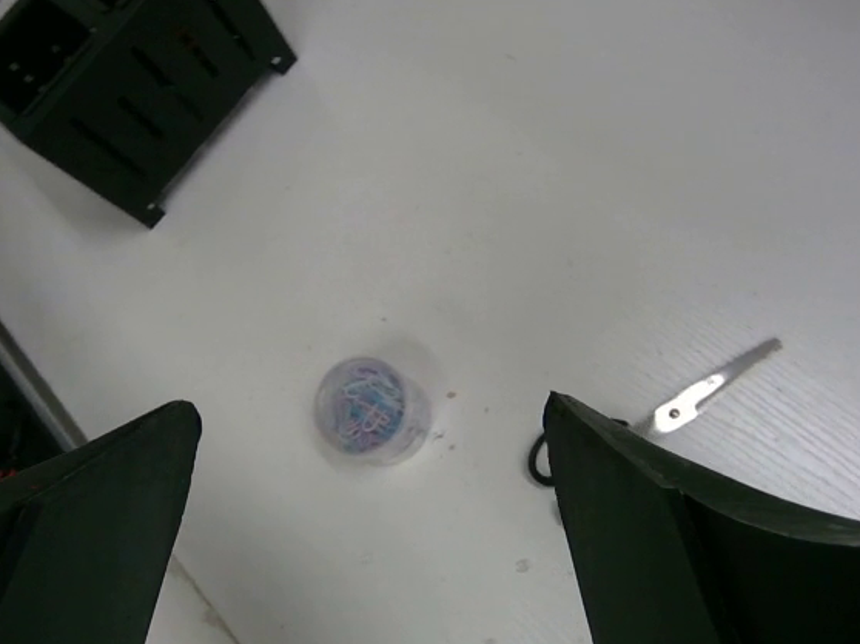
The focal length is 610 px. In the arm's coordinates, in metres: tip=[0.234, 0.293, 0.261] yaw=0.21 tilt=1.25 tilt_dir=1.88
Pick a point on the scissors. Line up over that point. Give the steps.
Scissors: pixel (688, 405)
Going straight down, the gripper lands at: (501, 500)
Gap right in the image ≈ 0.110 m
Gap up in the image ≈ 0.047 m
Image right, in the arm's axes = (cos(yaw), sin(yaw)) = (cos(0.21), sin(0.21)) = (0.978, 0.208)
Image up, in the arm's axes = (-sin(yaw), cos(yaw)) = (-0.208, 0.978)
Move = gap right * image right + gap up * image up = 0.110 * (0.978, 0.208) + 0.047 * (-0.208, 0.978) = (0.098, 0.069) m
Goal = tip + move = (0.234, 0.293) + (0.098, 0.069) = (0.332, 0.362) m
Length of the move = sqrt(0.098^2 + 0.069^2) = 0.120 m
Lined up to begin with (within 0.02 m)? 0.120 >= 0.02, so no
